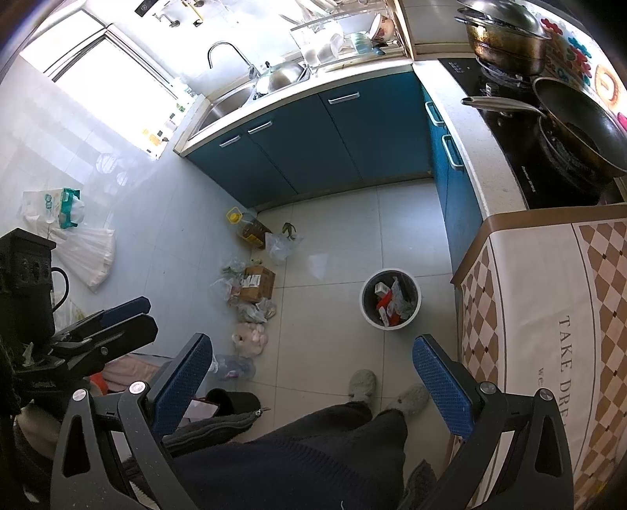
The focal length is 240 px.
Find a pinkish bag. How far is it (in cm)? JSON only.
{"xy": [251, 337], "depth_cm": 133.2}
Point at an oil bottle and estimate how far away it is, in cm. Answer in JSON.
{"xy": [249, 230], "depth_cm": 148.1}
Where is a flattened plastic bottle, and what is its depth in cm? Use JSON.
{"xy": [233, 367], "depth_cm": 121.0}
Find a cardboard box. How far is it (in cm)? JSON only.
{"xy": [257, 285], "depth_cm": 135.2}
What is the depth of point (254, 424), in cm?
119.2
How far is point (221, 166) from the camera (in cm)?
124.1
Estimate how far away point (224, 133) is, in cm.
101.1
